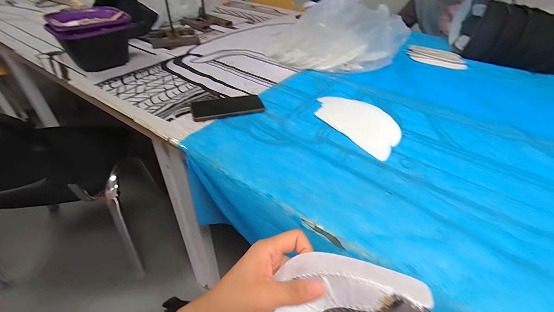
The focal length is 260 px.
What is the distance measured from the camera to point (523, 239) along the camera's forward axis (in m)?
0.37

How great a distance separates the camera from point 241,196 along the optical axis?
45.6cm

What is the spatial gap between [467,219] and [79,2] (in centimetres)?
180.4

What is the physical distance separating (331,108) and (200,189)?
350 millimetres

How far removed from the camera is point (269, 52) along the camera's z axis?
882mm

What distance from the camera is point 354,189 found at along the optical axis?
0.44m

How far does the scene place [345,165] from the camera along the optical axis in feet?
1.60

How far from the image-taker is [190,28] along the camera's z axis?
1.16m

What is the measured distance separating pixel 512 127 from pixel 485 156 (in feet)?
0.60

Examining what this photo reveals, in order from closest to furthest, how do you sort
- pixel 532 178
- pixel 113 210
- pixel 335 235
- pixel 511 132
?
pixel 335 235, pixel 532 178, pixel 511 132, pixel 113 210

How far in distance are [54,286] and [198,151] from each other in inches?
43.54

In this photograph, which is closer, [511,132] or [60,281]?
[511,132]

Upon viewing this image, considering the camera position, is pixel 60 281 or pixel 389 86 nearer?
pixel 389 86

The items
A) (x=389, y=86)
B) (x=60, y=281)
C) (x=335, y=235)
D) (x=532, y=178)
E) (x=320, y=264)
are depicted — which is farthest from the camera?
(x=60, y=281)

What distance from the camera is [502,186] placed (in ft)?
1.50

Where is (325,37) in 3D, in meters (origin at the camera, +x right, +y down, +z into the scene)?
(0.139, -0.343, 0.766)

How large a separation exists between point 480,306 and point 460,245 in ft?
0.27

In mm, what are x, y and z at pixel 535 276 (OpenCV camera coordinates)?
(328, 153, 336)

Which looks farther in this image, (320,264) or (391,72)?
(391,72)

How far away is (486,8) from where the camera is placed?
86.3 cm

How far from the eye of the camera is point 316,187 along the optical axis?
0.43 m

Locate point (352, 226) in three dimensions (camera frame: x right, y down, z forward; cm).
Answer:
(11.0, 10.2, 38.3)

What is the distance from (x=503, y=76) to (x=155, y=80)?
1.07 metres
